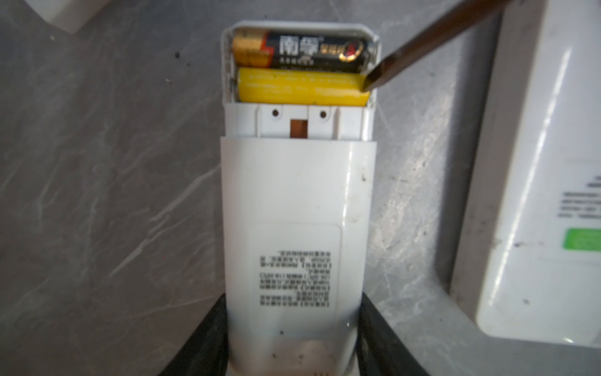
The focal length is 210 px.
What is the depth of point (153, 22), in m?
0.082
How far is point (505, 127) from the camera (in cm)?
6.6
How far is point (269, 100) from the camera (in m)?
0.070
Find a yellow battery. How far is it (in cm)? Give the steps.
Location: (280, 86)
Edge pixels: (237, 84), (360, 90)
Span in the image = √((360 − 237)² + (90 − 84)²) = 123 px
Real span ≈ 4.0 cm
Distance = focal length × real span / span in the image = 210 × 4.0 / 123 = 6.8 cm
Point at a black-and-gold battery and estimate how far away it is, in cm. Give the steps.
Location: (261, 49)
Edge pixels: (231, 46), (369, 54)
Span in the image = √((369 − 231)² + (54 − 46)²) = 138 px
Real span ≈ 4.4 cm
Distance = focal length × real span / span in the image = 210 × 4.4 / 138 = 6.7 cm
